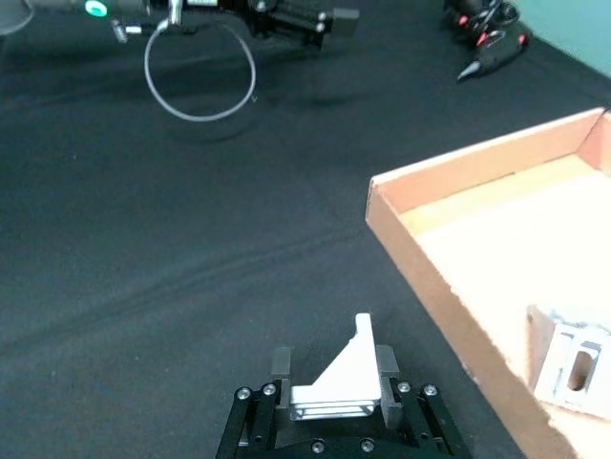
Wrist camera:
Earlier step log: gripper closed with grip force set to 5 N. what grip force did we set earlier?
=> The grip force was set to 5 N.
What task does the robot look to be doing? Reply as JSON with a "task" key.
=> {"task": "moving metal brackets into or out of a cardboard box"}
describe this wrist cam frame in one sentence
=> A black two-jaw gripper holds a light-coloured metal bracket over a dark cloth, next to an open cardboard box with another metal bracket in it, and other robot hardware is visible at the top.
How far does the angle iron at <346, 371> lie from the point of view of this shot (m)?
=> 0.149 m
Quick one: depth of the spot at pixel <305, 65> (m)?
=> 0.408 m
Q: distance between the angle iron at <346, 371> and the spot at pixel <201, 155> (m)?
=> 0.230 m
